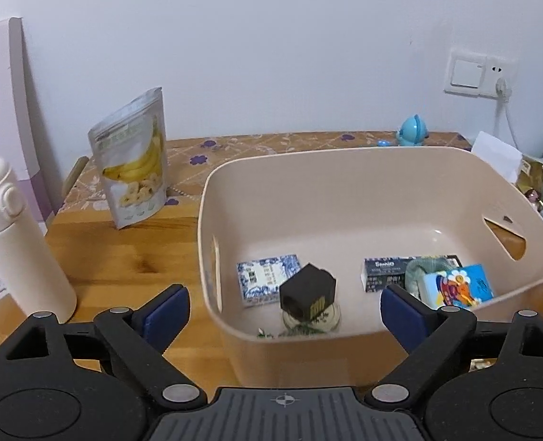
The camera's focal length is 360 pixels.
1. Distance from the colourful blue pack at (459, 286) to the point at (392, 215)?
A: 0.747 meters
B: 0.232 meters
C: 0.130 meters
D: 0.417 meters
C
2. How much further from the camera does the point at (470, 207) appear to be than the white bottle at (14, 240)?
A: 0.119 meters
B: 0.193 meters
A
3. depth check: the banana-chip bag at (130, 164) beyond the beige plastic bin at (335, 164)?
A: Yes
B: No
A
4. How far off is the beige plastic bin at (335, 164) from the point at (504, 347)?
A: 0.293 meters
B: 0.592 meters
A
5. If you stretched a string from the small black box at (309, 298) straight to the point at (54, 114), how long would it be?
A: 0.413 meters
B: 0.584 meters
C: 0.292 meters
B
6. Report the depth value at the colourful blue pack at (459, 286).
A: 0.089 meters
B: 0.510 meters
C: 0.285 meters
D: 0.159 meters
C
7. The white bottle at (14, 240) from the dark flat box at (382, 274), distance?
A: 0.190 meters
B: 0.345 meters
B
8. Please give distance of the point at (130, 240) from the banana-chip bag at (130, 164).
A: 0.094 meters
B: 0.043 meters
A
